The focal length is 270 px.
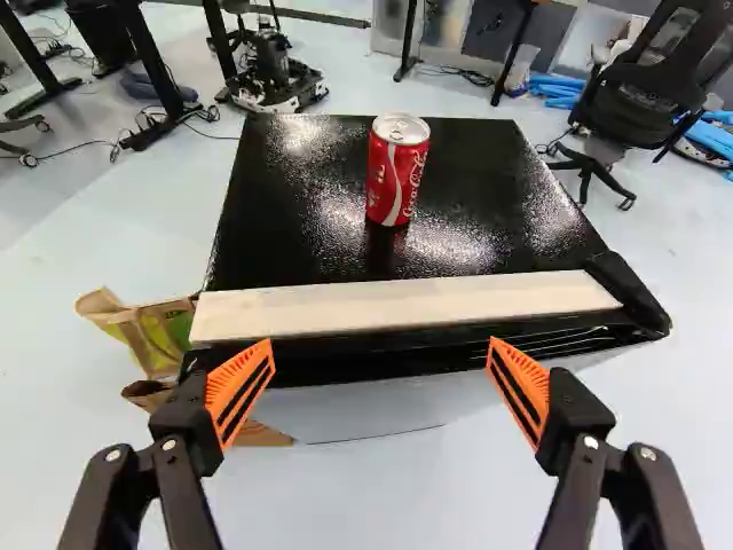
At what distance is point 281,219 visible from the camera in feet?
1.043

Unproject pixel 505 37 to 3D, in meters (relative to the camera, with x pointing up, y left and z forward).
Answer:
(2.118, -1.089, 2.270)

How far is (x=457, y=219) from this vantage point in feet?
1.129

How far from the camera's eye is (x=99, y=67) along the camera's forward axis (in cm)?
217.3

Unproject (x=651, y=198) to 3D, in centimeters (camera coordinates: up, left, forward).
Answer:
(60.4, -187.4, 182.9)

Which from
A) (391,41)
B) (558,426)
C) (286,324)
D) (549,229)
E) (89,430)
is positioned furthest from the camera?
(391,41)

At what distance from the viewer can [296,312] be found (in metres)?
0.254

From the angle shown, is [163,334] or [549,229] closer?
[549,229]

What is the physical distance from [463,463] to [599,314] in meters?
0.814

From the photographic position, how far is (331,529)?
30.52 inches

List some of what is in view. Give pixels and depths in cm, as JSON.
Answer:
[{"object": "black fridge", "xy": [310, 245], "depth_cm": 30.2}, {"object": "red drink can", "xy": [397, 172], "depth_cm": 27.0}]

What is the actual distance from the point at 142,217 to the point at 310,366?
1.609 metres

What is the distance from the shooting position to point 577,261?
0.322m

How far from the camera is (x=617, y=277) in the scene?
0.297 meters

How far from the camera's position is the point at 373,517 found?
0.797m

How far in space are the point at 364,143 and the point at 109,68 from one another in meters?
3.263

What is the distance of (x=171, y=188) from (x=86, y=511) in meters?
1.824

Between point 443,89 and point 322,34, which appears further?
point 322,34
